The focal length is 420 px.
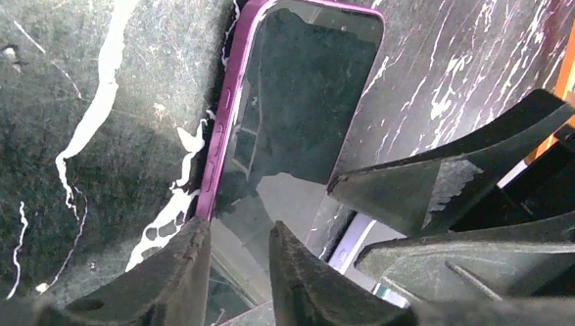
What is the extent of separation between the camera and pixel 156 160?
0.130 meters

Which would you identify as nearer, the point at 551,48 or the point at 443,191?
the point at 443,191

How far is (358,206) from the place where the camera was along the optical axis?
0.223 m

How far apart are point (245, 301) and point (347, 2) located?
14.2 centimetres

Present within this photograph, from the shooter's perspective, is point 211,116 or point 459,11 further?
point 459,11

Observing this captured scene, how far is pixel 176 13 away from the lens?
0.112 m

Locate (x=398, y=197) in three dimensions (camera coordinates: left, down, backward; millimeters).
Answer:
(-56, 18, -223)

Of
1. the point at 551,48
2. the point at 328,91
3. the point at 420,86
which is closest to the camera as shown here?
the point at 328,91

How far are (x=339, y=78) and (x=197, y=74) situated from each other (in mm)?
66

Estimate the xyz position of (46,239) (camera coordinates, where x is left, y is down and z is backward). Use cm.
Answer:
(6.9, 2.2, -11.4)

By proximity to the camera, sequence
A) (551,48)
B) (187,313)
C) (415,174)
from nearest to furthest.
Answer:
(187,313)
(415,174)
(551,48)

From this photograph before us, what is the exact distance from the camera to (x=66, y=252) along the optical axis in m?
0.121

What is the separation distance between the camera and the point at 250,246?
187mm

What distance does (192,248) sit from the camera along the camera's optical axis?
10.9 centimetres

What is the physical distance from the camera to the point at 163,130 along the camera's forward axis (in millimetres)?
127

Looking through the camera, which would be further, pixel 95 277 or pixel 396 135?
pixel 396 135

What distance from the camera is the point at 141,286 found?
0.082 metres

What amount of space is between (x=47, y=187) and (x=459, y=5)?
21.7cm

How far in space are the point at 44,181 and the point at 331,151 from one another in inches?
4.94

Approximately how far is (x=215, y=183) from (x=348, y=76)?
7.0 cm

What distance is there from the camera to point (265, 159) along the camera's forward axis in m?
0.164

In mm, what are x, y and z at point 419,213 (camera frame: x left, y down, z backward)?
(-69, 27, -230)

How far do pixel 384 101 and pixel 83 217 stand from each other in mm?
156
